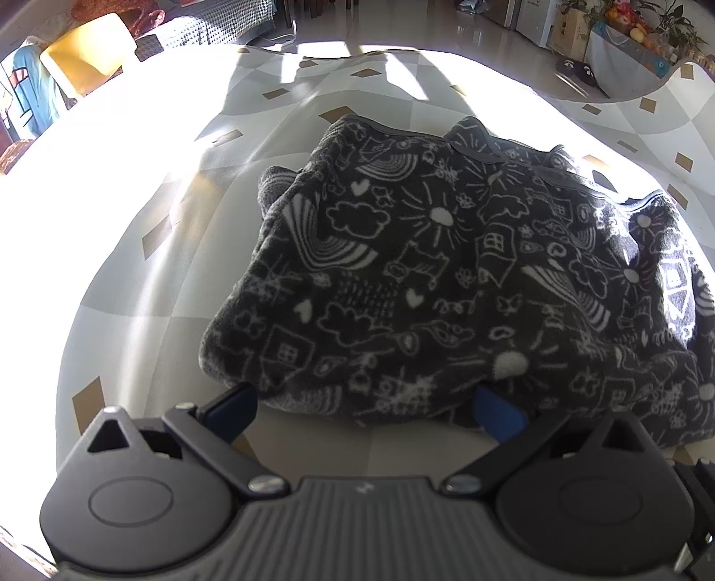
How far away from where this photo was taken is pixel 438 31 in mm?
1665

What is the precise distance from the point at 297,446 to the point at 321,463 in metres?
0.02

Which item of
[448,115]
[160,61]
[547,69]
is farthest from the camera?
[547,69]

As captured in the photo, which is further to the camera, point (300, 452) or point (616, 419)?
point (300, 452)

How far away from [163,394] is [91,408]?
0.08 m

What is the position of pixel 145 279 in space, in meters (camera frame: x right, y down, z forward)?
(-0.187, -0.023, 0.239)

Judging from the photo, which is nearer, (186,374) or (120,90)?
(186,374)

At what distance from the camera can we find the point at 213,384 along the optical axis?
185mm

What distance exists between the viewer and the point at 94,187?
272mm

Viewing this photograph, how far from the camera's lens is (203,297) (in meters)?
0.22

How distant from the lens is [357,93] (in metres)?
0.34

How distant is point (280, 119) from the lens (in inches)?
13.68

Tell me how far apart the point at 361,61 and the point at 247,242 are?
0.43 m

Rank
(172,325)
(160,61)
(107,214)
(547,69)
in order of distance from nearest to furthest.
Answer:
(172,325) < (107,214) < (160,61) < (547,69)

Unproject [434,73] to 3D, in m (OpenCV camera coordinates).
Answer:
(0.109, -0.365, 0.420)

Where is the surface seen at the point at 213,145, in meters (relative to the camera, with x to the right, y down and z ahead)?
(-0.179, -0.192, 0.334)

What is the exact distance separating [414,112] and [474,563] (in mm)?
392

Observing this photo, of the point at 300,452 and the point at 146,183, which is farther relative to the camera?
the point at 146,183

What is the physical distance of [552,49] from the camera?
4.363ft

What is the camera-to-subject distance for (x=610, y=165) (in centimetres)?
29.4

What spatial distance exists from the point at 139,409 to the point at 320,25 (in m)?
2.22

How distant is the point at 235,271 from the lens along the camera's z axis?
22.4cm

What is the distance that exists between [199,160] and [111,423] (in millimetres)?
337
